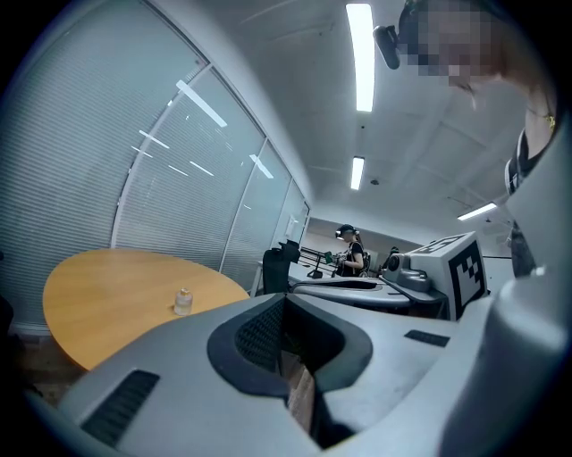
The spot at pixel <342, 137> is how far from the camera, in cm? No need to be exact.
about 250 centimeters

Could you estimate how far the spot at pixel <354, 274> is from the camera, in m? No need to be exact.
about 1.58 meters

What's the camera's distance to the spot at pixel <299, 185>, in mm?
about 3031 millimeters

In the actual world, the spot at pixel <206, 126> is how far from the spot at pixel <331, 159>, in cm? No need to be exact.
about 317 centimeters

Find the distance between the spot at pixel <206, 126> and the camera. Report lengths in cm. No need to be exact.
about 90 centimeters

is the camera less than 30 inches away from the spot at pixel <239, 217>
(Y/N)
N

